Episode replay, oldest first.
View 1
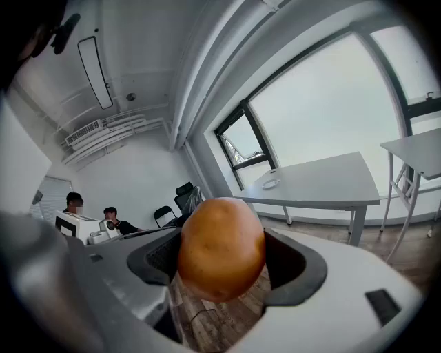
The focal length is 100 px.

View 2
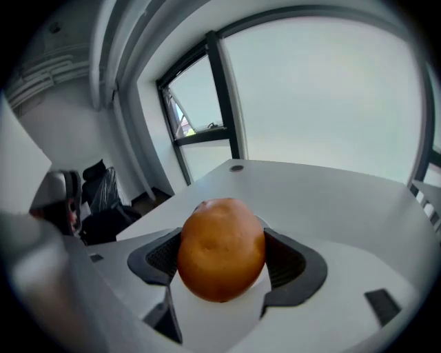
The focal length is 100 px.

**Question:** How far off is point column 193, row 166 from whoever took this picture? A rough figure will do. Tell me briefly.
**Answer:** Point column 193, row 166 is at a depth of 1.5m.

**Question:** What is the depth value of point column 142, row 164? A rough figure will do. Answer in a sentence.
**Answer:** The z-distance from the camera to point column 142, row 164 is 1.6m.

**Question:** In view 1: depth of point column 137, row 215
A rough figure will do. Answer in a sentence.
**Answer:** The distance from the camera to point column 137, row 215 is 2.1m.

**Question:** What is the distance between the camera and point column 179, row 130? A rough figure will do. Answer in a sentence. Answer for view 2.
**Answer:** Looking through the camera, point column 179, row 130 is about 1.3m away.

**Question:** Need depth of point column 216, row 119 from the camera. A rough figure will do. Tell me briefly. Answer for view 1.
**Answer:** The scene depth at point column 216, row 119 is 1.6m.

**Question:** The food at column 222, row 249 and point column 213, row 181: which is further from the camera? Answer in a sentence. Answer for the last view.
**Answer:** Between the food at column 222, row 249 and point column 213, row 181, the more distant from the lens is point column 213, row 181.

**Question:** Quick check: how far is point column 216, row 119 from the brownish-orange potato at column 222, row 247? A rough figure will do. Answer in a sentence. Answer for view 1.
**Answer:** Point column 216, row 119 and the brownish-orange potato at column 222, row 247 sit about 1.8m from each other.

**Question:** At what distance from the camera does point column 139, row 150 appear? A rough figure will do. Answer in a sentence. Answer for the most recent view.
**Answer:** Point column 139, row 150 has a depth from the camera of 1.5m.

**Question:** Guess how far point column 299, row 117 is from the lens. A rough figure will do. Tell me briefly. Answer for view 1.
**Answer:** The camera is separated from point column 299, row 117 by 0.9m.

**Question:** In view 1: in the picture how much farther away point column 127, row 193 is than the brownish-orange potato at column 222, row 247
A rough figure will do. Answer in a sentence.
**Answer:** From the viewpoint, point column 127, row 193 is farther than the brownish-orange potato at column 222, row 247 by approximately 2.0m.

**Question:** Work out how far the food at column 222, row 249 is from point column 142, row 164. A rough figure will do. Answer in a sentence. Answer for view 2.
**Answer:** The food at column 222, row 249 and point column 142, row 164 sit about 2.1m from each other.

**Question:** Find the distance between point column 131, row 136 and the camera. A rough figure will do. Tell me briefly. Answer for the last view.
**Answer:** Point column 131, row 136 sits 1.4m from the camera.

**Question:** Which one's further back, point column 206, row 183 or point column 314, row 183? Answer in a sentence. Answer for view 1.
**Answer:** Of point column 206, row 183 and point column 314, row 183, the one with the larger depth is point column 206, row 183.

